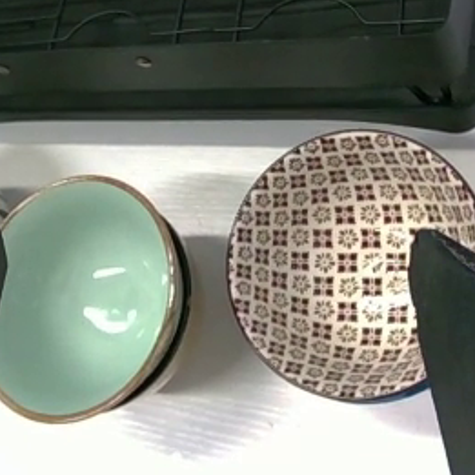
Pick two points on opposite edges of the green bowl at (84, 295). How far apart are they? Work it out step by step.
Actual size ≈ 11.7 cm
Edge pixels: (73, 420), (105, 177)
Size in the image = √((105 − 73)² + (420 − 177)²) = 245 px
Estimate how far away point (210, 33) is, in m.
0.444
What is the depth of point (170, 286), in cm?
32.9
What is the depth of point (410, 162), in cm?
32.1
